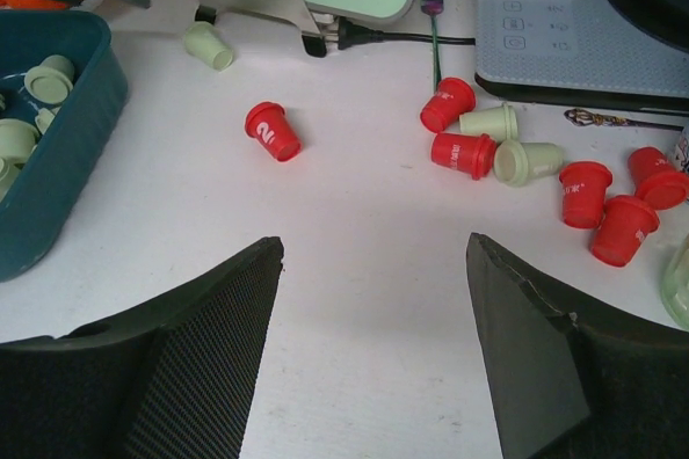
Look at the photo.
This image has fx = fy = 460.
Operator check: the dark teal storage basket at (37,205) left or right of TCP? Use a full sentence.
In this image, the dark teal storage basket at (37,205) sits on the gripper's left.
Say the depth of the dark teal storage basket at (37,205). I need it in meters. Use a full sentence.
The distance between the camera and the dark teal storage basket at (37,205) comes out to 0.307 m.
